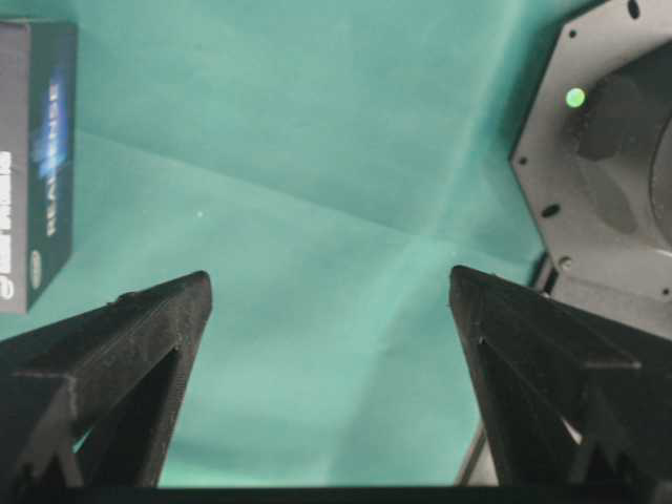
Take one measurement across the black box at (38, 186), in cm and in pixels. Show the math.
True size ≈ 14.0 cm
Endpoints: (38, 20), (38, 296)
Size in the image = 296 - 20 = 276 px
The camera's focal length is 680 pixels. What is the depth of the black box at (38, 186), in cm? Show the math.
Distance from the camera = focal length × true size / size in the image = 680 × 14.0 / 276 = 34.5 cm
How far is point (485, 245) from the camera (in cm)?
45.4
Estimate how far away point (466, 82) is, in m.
0.42
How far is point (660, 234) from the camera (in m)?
0.43
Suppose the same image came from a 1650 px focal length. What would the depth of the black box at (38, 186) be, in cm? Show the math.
Distance from the camera = focal length × true size / size in the image = 1650 × 14.0 / 276 = 83.7 cm
